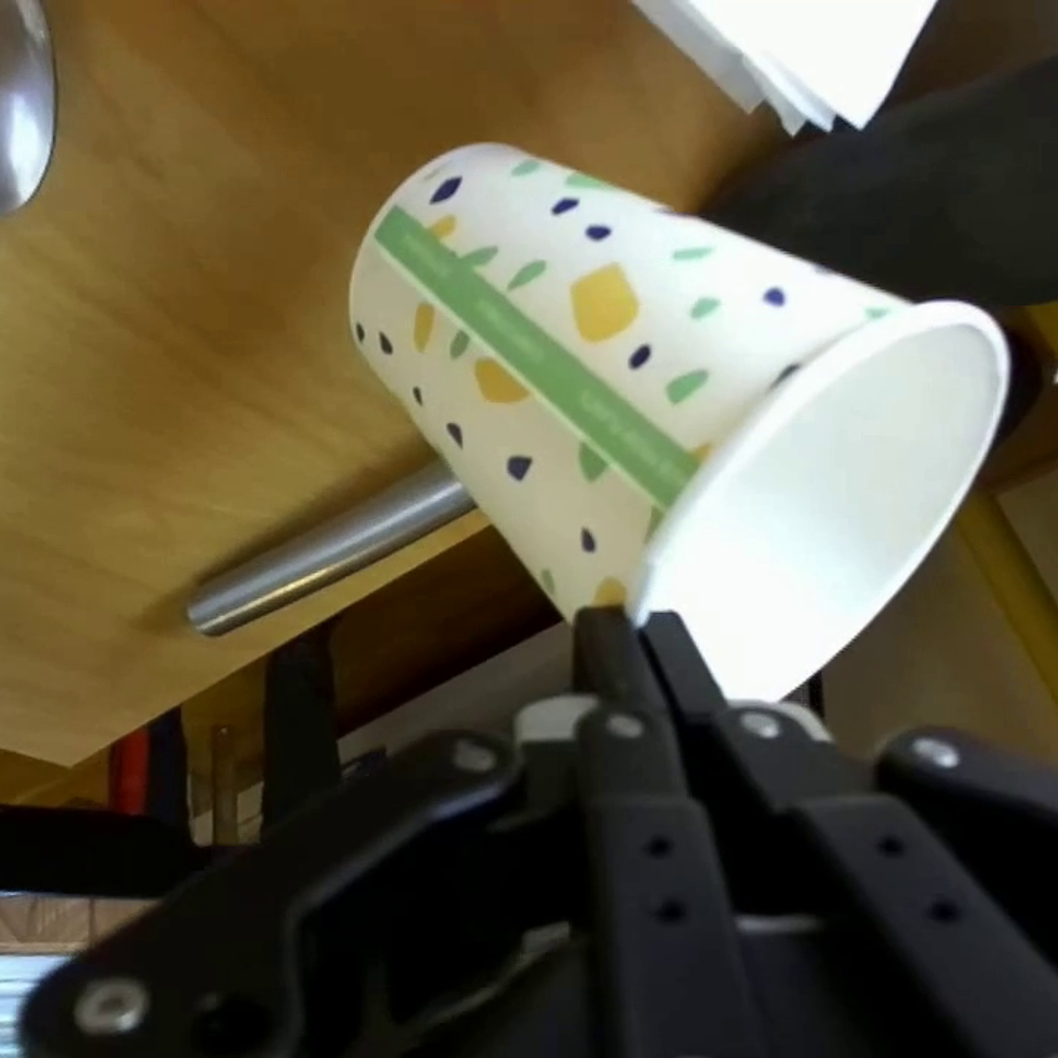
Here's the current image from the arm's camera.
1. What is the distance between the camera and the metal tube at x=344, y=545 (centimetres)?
38.8 centimetres
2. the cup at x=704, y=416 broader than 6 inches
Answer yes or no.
No
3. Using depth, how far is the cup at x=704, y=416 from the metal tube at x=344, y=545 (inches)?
9.8 inches
